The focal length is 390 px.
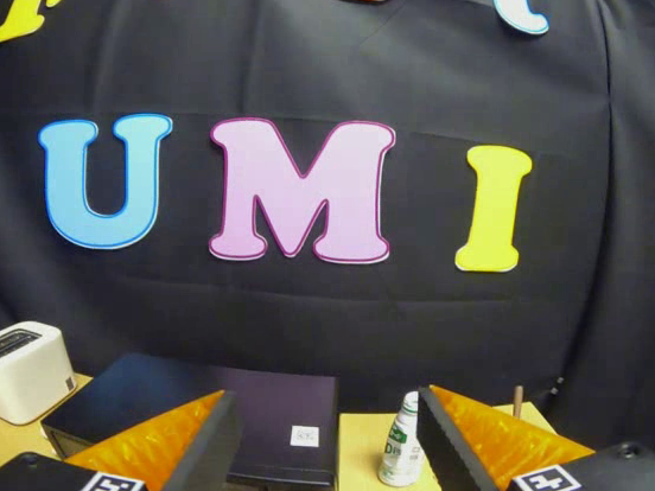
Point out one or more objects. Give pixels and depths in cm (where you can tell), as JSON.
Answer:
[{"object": "white toaster-like appliance", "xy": [19, 370], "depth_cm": 46.3}, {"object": "small plastic bottle", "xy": [402, 442], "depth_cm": 43.4}, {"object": "black toaster oven", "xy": [258, 438], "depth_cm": 34.3}, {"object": "thin stick", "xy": [516, 399]}]

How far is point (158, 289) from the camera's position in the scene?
77.4 centimetres

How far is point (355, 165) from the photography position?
2.450 feet

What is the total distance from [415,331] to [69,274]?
0.802m

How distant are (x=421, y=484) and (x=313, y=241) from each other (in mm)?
543

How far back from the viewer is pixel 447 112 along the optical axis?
0.731 meters

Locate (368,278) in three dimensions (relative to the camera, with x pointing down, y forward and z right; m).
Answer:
(0.077, 0.794, 0.084)

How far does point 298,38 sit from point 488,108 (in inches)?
16.98

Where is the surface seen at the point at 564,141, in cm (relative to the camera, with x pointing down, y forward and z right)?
(-27.5, 76.2, 55.7)

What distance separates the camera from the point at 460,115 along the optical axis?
734 mm

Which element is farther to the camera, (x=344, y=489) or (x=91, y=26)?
(x=91, y=26)

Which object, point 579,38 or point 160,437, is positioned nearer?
point 160,437

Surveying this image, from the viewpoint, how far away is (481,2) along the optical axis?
0.680m

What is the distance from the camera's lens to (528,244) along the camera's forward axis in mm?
810

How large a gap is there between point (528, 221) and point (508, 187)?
0.104 meters

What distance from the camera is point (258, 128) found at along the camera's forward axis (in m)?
0.716

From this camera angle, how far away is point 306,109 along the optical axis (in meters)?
0.710

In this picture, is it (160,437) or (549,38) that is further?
(549,38)
